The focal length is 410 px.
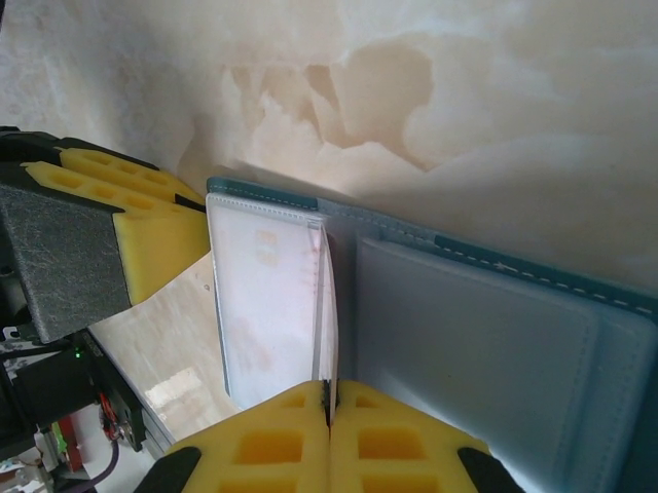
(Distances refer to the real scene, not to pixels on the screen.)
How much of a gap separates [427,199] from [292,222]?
4.0cm

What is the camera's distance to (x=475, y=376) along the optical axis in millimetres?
90

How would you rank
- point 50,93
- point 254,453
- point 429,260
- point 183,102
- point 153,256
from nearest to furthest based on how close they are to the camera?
point 254,453
point 429,260
point 153,256
point 183,102
point 50,93

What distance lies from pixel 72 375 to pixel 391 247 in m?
0.409

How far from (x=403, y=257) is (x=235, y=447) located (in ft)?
0.182

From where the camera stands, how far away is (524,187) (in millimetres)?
82

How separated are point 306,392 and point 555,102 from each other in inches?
2.90

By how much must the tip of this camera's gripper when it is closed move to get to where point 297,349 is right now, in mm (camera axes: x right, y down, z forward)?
(-11, -3, 39)

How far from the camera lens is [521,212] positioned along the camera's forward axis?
0.273 ft

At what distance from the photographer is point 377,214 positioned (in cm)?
10.8

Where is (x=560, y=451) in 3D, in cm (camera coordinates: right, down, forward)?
(4.6, 4.0, 8.0)

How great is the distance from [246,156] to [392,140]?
0.063 meters

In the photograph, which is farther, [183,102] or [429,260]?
[183,102]

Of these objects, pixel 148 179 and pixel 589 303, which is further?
pixel 148 179

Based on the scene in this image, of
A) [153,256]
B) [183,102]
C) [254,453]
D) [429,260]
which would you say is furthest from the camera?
[183,102]

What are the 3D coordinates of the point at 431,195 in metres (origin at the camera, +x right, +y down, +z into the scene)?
(0.025, -0.013, 0.097)

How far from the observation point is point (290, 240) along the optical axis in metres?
0.121

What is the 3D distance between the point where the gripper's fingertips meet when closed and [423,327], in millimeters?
28

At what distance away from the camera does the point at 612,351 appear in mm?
69

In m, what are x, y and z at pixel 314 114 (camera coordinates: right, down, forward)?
(-0.004, -0.039, 0.116)

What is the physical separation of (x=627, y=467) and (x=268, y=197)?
0.115 m

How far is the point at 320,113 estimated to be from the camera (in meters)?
0.114

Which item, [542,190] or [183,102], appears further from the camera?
[183,102]

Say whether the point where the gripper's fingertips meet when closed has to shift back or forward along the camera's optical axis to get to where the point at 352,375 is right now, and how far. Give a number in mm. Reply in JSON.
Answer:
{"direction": "forward", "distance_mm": 27}

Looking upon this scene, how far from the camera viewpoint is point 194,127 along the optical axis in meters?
0.162

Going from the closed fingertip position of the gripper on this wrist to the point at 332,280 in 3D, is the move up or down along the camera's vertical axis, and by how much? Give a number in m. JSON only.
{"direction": "up", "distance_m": 0.027}

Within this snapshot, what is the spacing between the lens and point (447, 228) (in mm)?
97
